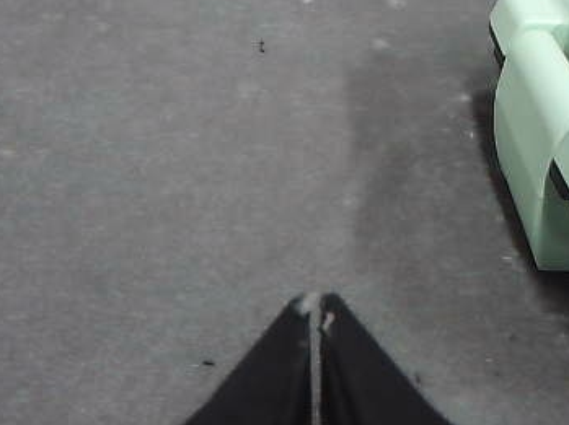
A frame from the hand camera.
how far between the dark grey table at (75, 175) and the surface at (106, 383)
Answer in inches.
4.7 in

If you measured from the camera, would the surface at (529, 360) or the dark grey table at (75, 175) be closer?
the surface at (529, 360)

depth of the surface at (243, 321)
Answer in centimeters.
27.7 cm

